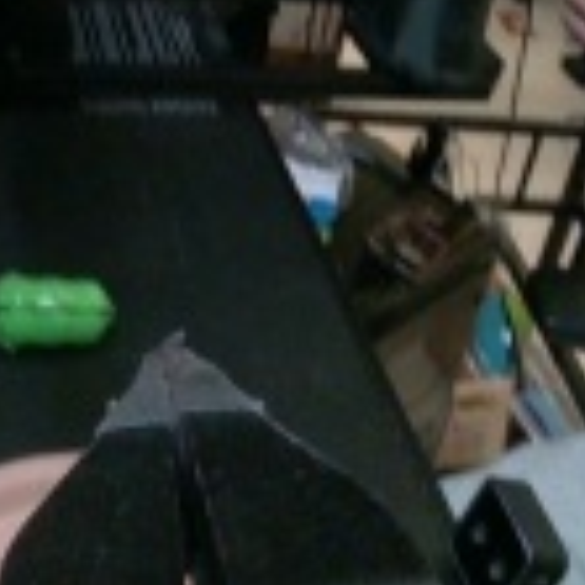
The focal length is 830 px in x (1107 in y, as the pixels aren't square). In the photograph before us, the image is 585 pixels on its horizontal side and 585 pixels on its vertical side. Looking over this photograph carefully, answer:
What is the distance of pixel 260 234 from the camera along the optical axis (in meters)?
0.657

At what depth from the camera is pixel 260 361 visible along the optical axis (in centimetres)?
56.8

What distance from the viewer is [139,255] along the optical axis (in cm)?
60.9

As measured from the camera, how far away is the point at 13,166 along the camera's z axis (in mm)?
640

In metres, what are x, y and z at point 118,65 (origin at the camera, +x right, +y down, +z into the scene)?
(-0.159, -0.157, 0.743)

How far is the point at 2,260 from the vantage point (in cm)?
57.0

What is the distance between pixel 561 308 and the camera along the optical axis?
0.746 m

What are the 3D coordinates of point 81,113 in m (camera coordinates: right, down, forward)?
(-0.186, -0.119, 0.711)

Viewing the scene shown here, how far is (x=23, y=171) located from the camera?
64.0cm

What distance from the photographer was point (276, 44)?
0.838 metres

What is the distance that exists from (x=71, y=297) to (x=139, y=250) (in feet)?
0.312

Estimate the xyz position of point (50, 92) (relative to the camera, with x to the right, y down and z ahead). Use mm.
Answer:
(-215, -134, 710)

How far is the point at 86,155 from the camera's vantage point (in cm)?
67.3
